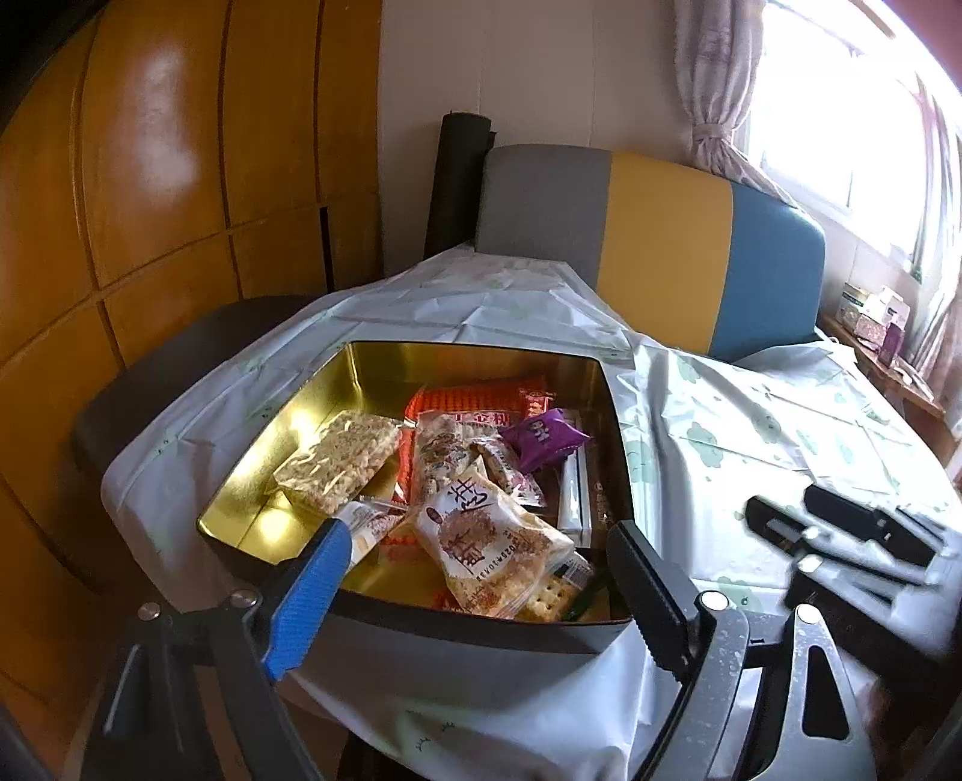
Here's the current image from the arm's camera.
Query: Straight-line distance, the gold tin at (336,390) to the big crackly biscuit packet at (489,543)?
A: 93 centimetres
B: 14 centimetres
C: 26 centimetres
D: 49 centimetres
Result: C
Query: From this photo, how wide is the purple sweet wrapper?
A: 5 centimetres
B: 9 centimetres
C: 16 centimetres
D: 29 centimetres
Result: A
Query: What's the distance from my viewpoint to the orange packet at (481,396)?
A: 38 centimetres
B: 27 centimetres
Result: A
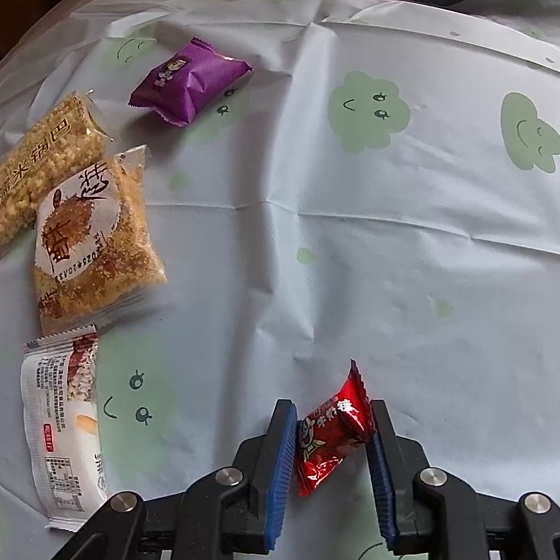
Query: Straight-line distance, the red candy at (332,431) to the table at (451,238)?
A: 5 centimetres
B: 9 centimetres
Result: B
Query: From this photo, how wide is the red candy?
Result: 2 centimetres.
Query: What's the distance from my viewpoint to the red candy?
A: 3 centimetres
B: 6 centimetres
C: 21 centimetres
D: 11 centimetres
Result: D
